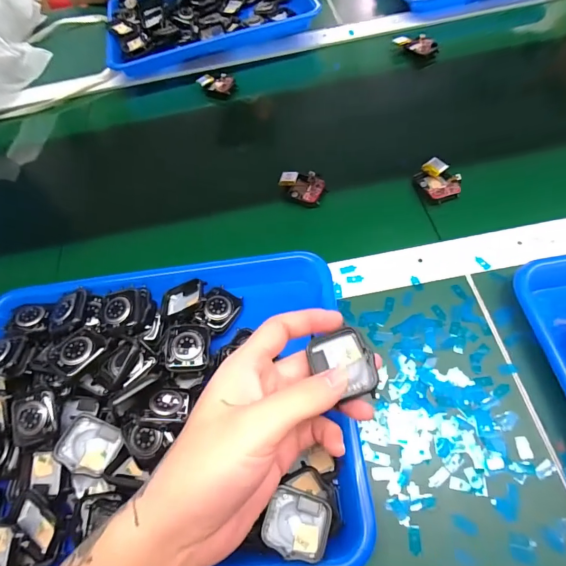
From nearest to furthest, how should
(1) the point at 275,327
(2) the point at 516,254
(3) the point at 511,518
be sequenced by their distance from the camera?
(1) the point at 275,327 < (3) the point at 511,518 < (2) the point at 516,254

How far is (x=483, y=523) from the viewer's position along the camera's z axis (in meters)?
0.266

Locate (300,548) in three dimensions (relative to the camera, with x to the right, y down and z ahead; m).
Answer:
(0.012, 0.174, 0.247)

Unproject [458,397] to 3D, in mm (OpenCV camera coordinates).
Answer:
(143, 94, 309)

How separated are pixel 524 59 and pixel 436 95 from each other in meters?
0.206

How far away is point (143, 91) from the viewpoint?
611 millimetres

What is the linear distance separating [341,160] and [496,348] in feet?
3.008

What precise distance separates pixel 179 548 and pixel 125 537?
0.026m

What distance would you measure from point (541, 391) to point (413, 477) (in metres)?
0.126

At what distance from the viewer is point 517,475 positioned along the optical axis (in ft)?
0.910

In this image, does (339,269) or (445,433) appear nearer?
(445,433)

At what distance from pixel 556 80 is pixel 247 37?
813 millimetres

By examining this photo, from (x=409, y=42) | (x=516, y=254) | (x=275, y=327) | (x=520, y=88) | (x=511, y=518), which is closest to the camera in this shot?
(x=275, y=327)

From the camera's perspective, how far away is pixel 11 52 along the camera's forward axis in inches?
23.69

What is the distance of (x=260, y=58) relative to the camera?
59.6 cm

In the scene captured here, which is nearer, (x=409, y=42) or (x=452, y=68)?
(x=409, y=42)

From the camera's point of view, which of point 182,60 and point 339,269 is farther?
point 182,60

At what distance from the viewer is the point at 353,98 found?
105.9 cm

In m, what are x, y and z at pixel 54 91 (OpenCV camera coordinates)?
(-0.340, -0.285, 0.562)

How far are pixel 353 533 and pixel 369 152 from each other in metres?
1.064

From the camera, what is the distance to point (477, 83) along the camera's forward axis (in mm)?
975

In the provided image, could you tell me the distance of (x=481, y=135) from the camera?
40.87 inches

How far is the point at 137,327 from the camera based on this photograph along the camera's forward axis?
1.098ft
